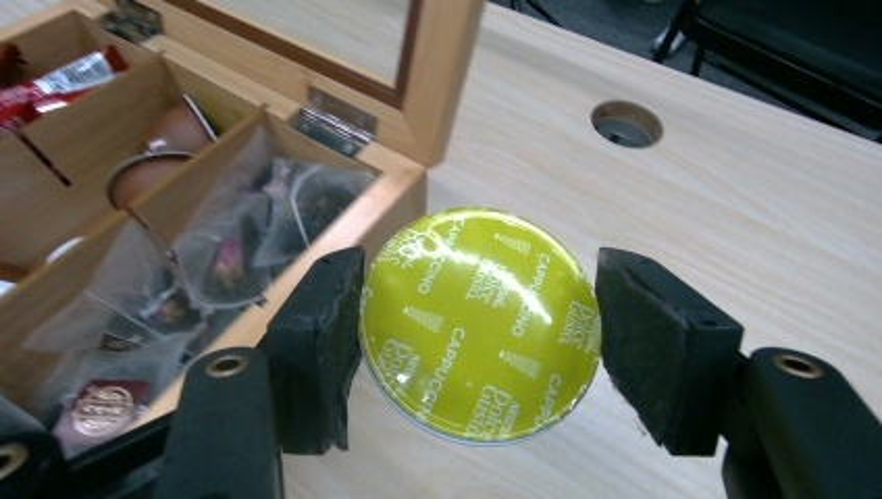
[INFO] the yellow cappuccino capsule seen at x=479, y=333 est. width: 4.5 centimeters.
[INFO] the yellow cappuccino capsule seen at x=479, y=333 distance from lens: 8.0 centimeters.
